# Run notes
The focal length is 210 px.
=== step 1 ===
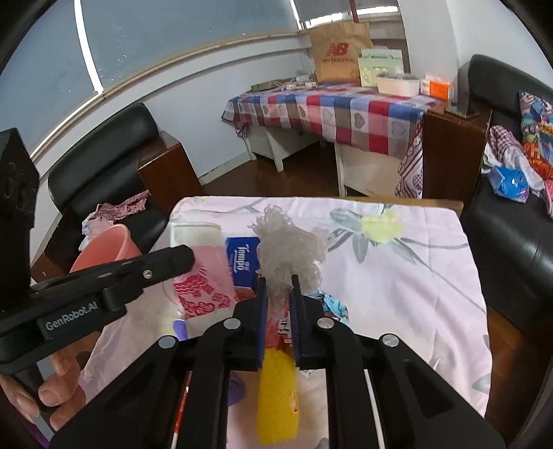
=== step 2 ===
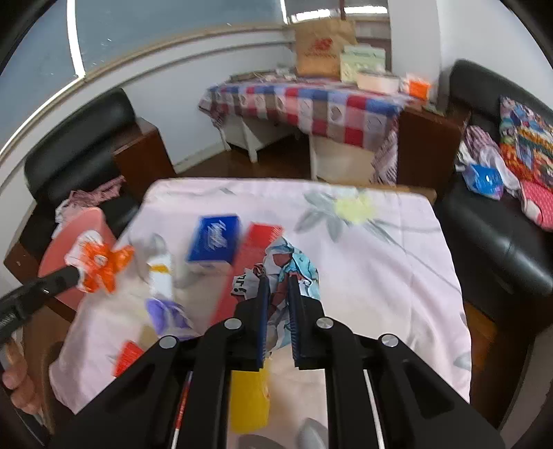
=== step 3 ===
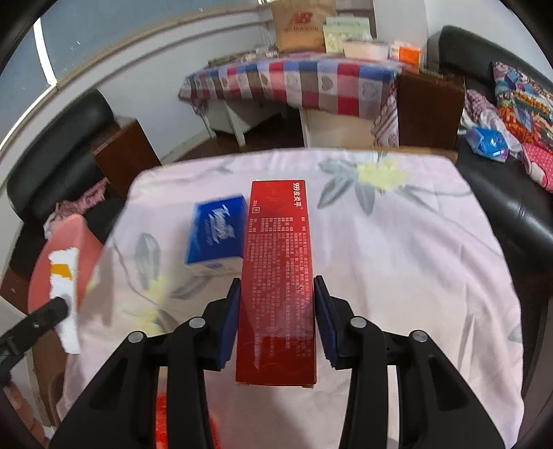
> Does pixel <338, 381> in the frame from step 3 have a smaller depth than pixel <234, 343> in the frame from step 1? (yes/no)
No
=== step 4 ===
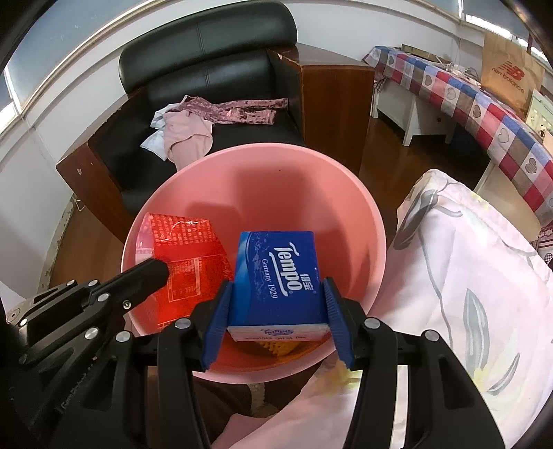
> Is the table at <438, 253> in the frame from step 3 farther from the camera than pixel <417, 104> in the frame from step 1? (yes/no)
No
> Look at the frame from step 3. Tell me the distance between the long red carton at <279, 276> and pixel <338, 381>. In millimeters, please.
91 mm
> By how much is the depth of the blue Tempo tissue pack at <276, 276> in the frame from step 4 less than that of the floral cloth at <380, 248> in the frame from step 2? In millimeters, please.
100 mm
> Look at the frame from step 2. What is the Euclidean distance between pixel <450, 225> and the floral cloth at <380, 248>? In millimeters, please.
396 mm
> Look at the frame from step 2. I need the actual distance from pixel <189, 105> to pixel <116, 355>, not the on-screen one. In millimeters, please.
1522 mm
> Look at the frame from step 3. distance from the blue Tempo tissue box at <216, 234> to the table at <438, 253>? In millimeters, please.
198 mm
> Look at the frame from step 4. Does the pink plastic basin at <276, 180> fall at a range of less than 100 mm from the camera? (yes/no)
No
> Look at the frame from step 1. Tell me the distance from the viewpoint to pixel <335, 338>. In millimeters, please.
67 mm
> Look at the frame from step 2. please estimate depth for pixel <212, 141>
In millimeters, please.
1513 mm
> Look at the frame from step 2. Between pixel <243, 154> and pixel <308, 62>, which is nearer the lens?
Pixel <308, 62>
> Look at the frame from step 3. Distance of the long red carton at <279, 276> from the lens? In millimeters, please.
112 mm
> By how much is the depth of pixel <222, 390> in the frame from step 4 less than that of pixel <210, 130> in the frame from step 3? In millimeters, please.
1176 mm
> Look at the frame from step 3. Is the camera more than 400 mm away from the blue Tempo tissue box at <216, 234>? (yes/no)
No
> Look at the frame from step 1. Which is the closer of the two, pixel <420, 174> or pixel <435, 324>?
Pixel <435, 324>
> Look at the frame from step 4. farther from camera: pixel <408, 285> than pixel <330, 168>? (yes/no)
No
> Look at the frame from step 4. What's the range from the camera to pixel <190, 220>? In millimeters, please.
154 mm
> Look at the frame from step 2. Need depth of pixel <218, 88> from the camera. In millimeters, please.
1120 mm
